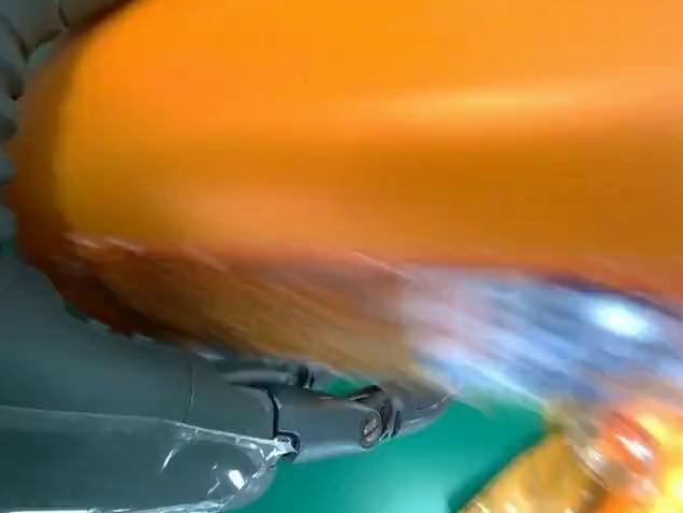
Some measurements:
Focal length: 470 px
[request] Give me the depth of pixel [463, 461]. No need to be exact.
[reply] 32 centimetres.
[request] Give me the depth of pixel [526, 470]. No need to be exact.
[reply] 35 centimetres.
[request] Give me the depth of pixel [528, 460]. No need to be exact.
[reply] 35 centimetres.
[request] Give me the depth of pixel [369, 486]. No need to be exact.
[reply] 28 centimetres.
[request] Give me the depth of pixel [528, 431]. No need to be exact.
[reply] 35 centimetres.
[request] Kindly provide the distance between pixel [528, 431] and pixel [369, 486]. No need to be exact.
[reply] 14 centimetres.
